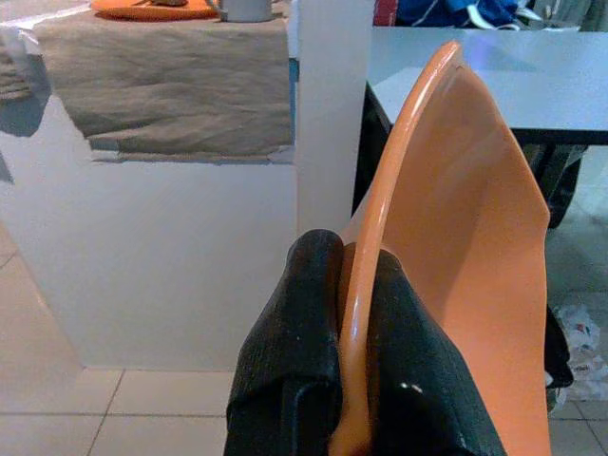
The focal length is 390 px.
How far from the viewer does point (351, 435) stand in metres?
0.06

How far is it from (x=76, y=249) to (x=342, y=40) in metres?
0.58

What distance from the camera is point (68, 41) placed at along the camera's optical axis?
45.9cm

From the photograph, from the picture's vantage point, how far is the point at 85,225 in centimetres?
65.3

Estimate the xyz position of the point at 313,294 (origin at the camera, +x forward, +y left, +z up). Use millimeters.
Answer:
(68, -1, -12)

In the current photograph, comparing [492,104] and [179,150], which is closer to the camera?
[492,104]

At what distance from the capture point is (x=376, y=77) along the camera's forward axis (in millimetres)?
535

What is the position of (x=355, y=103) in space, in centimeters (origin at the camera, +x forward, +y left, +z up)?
(49.8, -6.4, 16.2)

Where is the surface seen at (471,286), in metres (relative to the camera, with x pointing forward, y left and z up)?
(0.179, -0.077, -0.028)

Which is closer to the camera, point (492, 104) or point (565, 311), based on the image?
point (492, 104)

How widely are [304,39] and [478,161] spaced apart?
37.1 cm

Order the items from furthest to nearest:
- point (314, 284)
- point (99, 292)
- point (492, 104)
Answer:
point (99, 292) → point (492, 104) → point (314, 284)

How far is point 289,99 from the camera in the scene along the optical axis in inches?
19.62

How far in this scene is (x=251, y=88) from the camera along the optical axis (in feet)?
1.61

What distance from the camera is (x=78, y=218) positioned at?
25.33 inches

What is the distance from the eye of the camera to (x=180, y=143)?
546 millimetres

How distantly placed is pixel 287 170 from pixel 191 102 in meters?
0.16

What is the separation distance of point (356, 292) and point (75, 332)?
0.95m

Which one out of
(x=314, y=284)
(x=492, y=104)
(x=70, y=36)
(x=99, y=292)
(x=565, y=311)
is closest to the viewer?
(x=314, y=284)

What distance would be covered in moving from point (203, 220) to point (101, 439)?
551 millimetres

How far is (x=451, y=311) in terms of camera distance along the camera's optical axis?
0.17m

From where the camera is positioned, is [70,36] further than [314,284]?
Yes
